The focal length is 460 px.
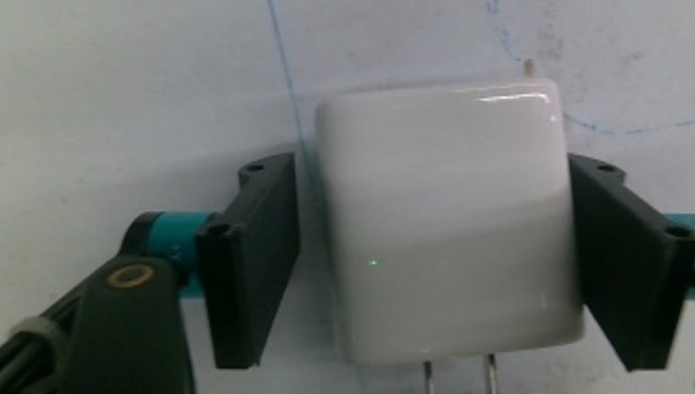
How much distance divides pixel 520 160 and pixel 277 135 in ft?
0.18

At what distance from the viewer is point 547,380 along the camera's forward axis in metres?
0.10

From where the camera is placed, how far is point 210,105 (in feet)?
0.36

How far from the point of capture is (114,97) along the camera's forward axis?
0.11 m

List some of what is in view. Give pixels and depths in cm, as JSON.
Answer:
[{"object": "white plug-in charger", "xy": [449, 223], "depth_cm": 8.4}]

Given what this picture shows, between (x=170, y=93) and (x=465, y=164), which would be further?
(x=170, y=93)

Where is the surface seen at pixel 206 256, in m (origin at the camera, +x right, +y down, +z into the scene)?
(-0.021, 0.009, 0.070)

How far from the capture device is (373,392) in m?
0.11

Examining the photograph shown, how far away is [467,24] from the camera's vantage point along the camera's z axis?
0.11m

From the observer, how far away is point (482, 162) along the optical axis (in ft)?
0.28

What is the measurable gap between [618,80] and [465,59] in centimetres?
3.8

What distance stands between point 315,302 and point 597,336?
0.220 feet

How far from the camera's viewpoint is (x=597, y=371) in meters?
0.10

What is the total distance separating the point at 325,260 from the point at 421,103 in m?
0.04

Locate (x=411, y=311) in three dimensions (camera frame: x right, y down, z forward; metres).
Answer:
(0.012, 0.021, 0.084)

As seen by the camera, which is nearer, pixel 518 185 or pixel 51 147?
pixel 518 185

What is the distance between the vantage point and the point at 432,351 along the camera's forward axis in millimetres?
84

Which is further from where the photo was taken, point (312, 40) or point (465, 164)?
point (312, 40)
